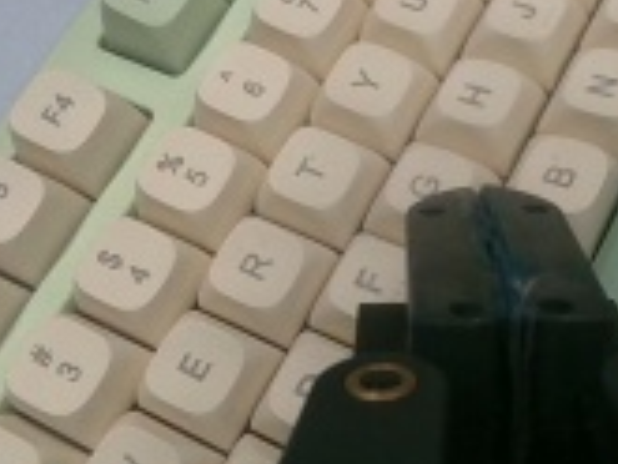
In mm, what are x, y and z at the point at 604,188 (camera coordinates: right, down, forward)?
(47, -7, 124)

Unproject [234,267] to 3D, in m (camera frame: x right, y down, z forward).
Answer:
(-0.011, 0.006, 0.134)

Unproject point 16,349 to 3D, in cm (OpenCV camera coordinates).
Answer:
(-4.7, 2.0, 14.0)

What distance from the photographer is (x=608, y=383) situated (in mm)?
73

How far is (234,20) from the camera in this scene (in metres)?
0.162

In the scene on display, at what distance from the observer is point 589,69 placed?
13.4 centimetres

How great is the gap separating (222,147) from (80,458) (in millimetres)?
55

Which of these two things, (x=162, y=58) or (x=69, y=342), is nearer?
(x=69, y=342)

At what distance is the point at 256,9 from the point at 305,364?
0.067 m

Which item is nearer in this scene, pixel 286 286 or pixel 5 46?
pixel 286 286

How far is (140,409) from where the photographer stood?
0.132 m

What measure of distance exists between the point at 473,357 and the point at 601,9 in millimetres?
86

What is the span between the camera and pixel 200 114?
14.7 centimetres

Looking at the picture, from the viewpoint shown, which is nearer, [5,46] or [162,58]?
[162,58]

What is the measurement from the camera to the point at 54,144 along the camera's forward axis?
0.487ft

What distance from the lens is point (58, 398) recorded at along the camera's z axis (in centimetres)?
12.9

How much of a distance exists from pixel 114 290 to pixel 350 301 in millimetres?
38

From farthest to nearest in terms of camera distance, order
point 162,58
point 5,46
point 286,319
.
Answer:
1. point 5,46
2. point 162,58
3. point 286,319

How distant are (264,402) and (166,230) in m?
0.036

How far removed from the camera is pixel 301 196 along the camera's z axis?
0.448 feet

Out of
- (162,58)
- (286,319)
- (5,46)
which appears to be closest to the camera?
(286,319)

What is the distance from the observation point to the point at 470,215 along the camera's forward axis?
0.346 feet
